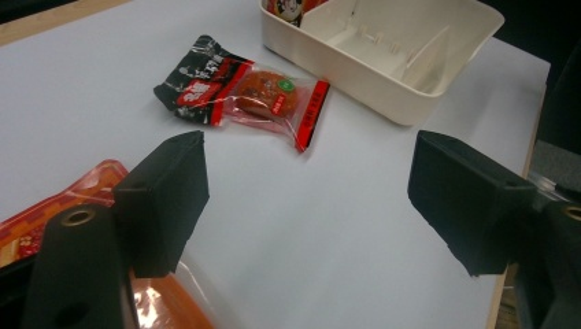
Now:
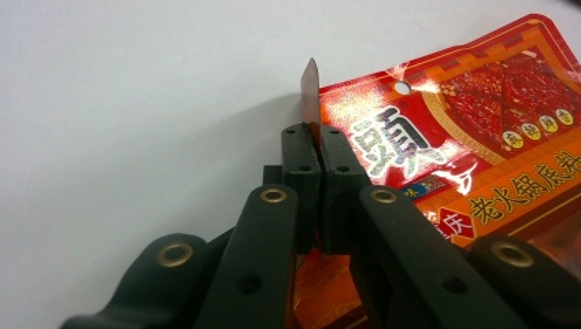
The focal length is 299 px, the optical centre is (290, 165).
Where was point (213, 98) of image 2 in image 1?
out of view
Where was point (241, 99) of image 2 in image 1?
out of view
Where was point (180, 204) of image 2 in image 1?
out of view
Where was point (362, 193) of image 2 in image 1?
on the gripper
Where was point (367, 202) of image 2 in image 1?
on the gripper
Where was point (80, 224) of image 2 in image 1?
out of view
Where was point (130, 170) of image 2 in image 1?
out of view
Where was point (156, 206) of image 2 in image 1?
out of view
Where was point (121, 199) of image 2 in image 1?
out of view
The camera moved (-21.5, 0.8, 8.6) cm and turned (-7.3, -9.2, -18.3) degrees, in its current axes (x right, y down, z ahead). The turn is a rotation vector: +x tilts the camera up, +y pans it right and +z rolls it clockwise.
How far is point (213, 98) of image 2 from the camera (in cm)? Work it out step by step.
In image 1: out of view, so can't triangulate
Depth by eye ≈ 11.7 cm
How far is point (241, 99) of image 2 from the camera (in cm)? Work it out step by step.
In image 1: out of view, so can't triangulate
Depth by eye ≈ 11.9 cm
